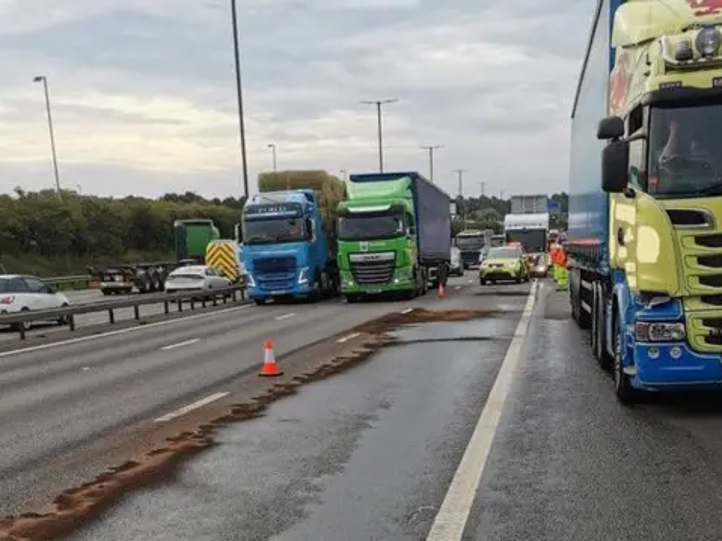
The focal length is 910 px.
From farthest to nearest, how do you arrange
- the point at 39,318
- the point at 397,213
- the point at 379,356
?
the point at 397,213 → the point at 39,318 → the point at 379,356

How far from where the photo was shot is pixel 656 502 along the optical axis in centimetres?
547

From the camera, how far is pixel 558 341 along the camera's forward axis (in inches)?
593

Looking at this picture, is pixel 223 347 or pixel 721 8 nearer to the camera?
pixel 721 8

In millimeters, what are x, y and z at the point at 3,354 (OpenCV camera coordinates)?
(-6607, 1563, 17154)

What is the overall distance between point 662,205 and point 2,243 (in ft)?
179

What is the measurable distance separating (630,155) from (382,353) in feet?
22.4

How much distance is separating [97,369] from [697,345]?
9.38 metres

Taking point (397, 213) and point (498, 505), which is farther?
point (397, 213)

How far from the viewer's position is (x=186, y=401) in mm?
10264

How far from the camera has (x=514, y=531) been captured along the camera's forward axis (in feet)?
16.6

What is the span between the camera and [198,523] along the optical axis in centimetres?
546

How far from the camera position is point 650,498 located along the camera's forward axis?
18.3 ft

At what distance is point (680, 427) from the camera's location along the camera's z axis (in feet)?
24.9

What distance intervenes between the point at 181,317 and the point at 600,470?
69.2 ft

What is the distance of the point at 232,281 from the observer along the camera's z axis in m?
43.5

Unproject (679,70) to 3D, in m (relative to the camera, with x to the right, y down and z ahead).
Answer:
(2.71, -1.71, 7.66)

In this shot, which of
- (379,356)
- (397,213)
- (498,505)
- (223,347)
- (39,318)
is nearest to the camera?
(498,505)

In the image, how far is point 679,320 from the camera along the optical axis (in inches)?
297

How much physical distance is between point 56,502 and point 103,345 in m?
12.5

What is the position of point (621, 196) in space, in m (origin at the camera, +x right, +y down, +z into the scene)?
(2.53, -0.72, 8.74)

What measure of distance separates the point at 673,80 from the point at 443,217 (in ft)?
102
